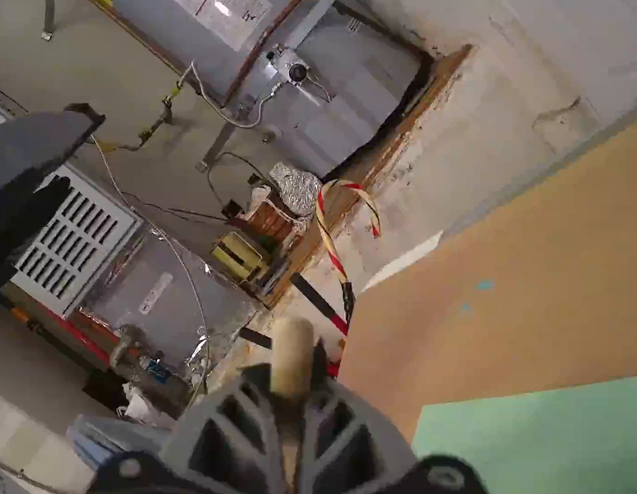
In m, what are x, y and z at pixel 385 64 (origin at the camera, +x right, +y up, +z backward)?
(0.235, 0.628, -1.541)

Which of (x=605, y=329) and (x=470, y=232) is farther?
(x=470, y=232)

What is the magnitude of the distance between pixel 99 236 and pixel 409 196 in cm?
95.1

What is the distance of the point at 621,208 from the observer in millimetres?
286

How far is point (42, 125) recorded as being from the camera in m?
0.191

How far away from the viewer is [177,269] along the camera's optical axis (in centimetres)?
141.2

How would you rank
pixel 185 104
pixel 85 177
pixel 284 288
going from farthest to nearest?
pixel 185 104
pixel 284 288
pixel 85 177

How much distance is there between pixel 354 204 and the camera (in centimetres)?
141.8

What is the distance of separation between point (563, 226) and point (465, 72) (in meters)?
1.365

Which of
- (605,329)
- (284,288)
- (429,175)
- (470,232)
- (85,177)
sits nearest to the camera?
(605,329)

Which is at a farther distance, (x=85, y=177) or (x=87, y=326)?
(x=87, y=326)

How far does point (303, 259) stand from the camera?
4.640ft

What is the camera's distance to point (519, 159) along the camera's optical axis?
1608mm

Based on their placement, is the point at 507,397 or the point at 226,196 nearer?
the point at 507,397

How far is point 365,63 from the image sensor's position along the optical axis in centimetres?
148.6

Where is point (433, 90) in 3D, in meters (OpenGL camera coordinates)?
(0.391, 0.527, -1.509)

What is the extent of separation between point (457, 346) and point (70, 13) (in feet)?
7.003

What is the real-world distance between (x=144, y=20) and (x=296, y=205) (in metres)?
0.855

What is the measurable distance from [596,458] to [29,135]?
297mm

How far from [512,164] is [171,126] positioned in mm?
1400

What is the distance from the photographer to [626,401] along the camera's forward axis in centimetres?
20.1

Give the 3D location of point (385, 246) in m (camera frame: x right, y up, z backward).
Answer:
(0.215, 0.004, -1.433)

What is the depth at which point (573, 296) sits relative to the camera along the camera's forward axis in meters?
0.272
